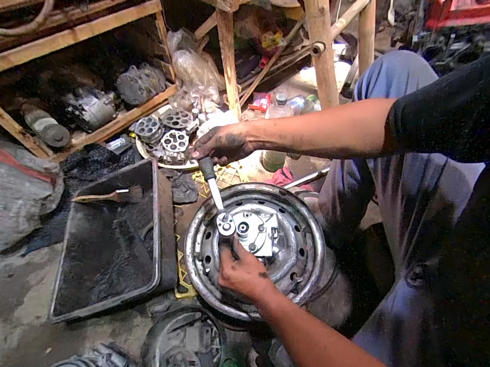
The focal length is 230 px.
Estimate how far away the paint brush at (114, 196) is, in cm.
77.0
